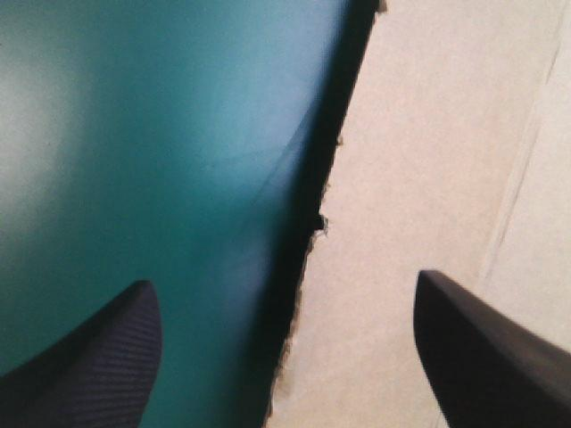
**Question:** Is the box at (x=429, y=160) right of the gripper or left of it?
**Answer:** right

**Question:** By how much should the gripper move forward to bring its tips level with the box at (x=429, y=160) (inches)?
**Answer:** 3.4

